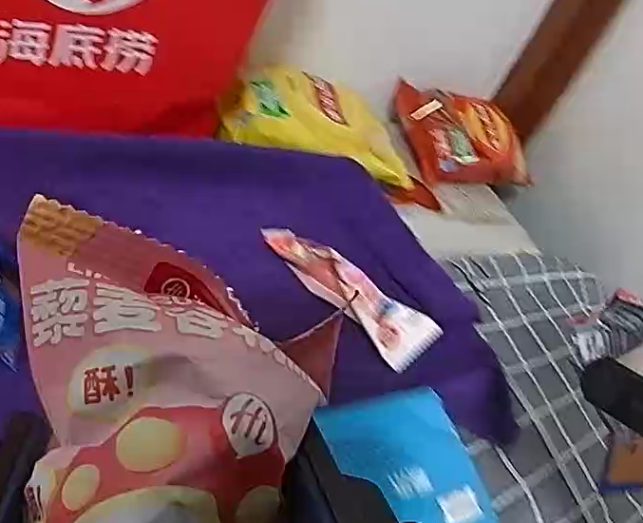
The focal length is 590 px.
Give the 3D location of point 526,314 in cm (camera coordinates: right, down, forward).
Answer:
(18.5, 4.4, 49.7)

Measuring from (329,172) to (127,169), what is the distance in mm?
158

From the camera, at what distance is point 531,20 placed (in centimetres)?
66.3

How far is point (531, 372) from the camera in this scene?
1.441 feet

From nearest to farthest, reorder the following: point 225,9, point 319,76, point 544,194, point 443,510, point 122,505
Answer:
point 122,505 < point 443,510 < point 225,9 < point 319,76 < point 544,194

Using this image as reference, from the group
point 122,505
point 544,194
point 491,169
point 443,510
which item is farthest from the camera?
point 544,194

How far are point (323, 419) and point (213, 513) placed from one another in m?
0.16

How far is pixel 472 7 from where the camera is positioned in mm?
598

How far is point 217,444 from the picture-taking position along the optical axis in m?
0.09

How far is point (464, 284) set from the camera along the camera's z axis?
1.541 feet

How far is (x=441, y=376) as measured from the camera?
13.47 inches

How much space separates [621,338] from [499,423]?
0.16 meters

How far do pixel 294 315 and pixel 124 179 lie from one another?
0.14 metres

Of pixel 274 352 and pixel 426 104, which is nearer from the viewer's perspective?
pixel 274 352

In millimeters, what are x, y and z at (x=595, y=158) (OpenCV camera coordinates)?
(356, -127, 679)

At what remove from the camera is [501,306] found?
1.576ft

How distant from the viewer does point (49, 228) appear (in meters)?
0.11

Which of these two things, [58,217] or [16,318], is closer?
[58,217]

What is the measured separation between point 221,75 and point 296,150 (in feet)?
0.30

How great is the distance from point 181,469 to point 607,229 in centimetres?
70.6

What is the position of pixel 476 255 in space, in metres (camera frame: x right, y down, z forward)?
(0.142, -0.006, 0.518)

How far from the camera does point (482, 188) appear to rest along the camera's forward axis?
65.9 centimetres

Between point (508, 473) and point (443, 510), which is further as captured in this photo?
point (508, 473)
